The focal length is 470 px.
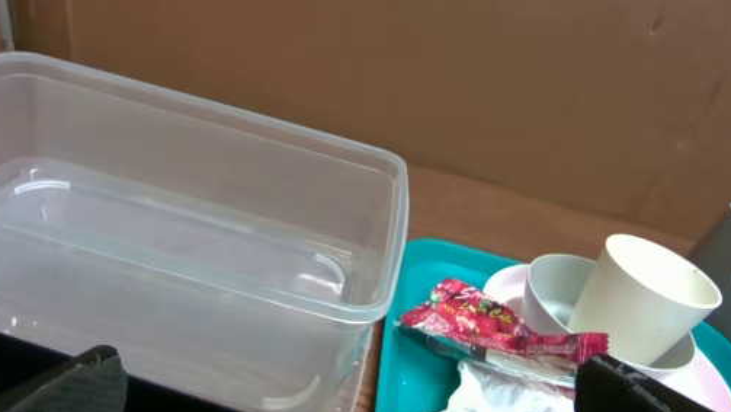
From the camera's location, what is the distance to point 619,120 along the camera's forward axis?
56.5cm

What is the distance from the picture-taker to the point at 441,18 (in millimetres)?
533

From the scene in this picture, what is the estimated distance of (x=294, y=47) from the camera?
22.47 inches

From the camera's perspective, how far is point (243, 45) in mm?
578

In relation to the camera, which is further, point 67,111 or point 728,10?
point 728,10

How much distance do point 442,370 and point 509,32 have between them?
387mm

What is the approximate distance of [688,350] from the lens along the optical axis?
32.0 centimetres

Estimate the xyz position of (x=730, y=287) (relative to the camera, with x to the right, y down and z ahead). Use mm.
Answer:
(334, 75, 437)

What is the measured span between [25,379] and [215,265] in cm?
15.0

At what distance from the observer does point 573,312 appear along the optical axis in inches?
14.63

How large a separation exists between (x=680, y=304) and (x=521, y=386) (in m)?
0.113

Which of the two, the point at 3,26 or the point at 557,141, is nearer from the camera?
the point at 557,141

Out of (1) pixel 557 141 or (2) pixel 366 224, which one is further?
(1) pixel 557 141

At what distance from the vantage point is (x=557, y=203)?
62.6 cm

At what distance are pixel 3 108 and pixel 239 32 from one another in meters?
0.290

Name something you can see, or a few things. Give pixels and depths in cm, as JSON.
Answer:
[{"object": "cup", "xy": [643, 299], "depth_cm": 30.5}, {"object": "wrapper", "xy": [497, 328], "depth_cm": 32.5}, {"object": "small bowl", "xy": [555, 291], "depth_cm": 40.6}]

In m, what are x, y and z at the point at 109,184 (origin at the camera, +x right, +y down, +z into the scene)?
(-0.220, -0.019, 0.399)

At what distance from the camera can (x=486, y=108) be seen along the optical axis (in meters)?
0.578
